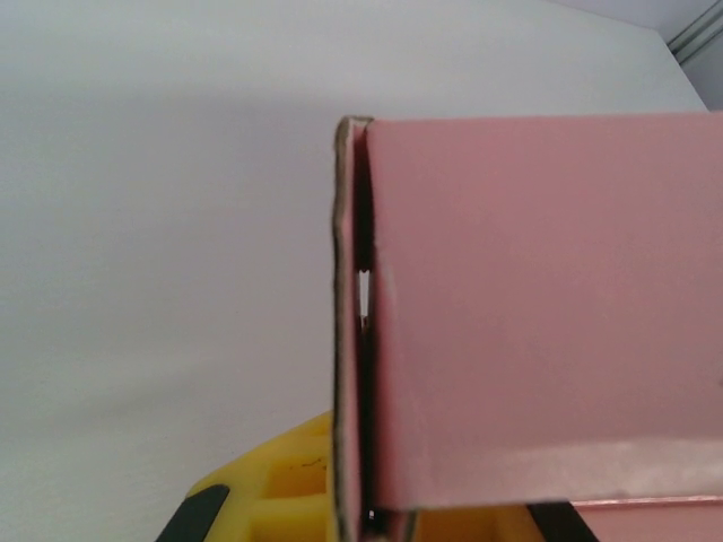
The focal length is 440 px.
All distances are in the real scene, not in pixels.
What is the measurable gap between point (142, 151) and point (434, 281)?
0.228 m

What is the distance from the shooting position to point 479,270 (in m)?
0.062

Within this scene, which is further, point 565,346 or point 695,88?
point 695,88

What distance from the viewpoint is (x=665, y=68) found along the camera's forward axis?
1.932ft

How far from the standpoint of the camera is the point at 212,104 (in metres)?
0.270

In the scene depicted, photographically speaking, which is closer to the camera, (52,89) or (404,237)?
(404,237)

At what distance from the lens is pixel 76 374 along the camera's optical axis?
0.605 ft

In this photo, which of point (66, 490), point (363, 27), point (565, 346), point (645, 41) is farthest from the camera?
point (645, 41)

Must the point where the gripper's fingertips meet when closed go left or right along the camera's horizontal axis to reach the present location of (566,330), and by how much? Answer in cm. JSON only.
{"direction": "right", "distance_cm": 2.6}

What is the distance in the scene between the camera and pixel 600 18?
22.31 inches

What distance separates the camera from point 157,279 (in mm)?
214

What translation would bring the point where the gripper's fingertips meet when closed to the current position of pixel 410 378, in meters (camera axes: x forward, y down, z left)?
(-0.039, -0.021, -0.004)

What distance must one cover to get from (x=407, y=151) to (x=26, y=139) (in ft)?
0.751

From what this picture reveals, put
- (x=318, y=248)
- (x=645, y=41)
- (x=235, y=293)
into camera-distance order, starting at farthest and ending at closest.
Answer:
1. (x=645, y=41)
2. (x=318, y=248)
3. (x=235, y=293)

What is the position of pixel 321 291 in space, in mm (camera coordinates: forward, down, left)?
(247, 12, 20)

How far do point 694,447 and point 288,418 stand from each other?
0.182 metres

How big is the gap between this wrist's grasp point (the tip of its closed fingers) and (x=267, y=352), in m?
0.136

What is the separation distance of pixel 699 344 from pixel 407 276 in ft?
0.131

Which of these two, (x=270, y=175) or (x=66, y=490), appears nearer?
(x=66, y=490)

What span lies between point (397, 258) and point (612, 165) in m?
0.039

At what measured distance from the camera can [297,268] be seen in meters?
0.247

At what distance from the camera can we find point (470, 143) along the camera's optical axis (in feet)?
0.237

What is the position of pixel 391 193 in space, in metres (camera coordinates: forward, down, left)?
(0.067, -0.012, -0.005)

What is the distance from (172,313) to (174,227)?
0.153 feet

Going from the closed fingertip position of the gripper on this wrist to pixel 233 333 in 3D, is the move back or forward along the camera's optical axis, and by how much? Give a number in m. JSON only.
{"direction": "forward", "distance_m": 0.125}

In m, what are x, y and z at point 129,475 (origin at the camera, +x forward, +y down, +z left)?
(0.177, 0.083, 0.093)

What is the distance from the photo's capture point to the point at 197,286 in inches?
8.67
